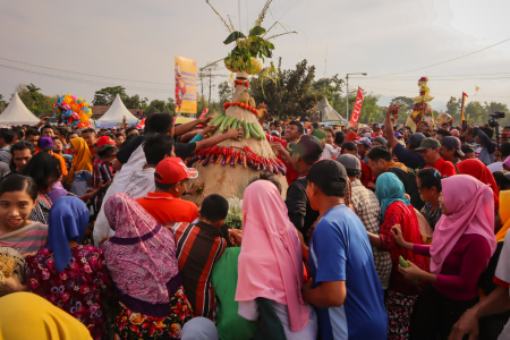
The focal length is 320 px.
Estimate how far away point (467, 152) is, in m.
5.930
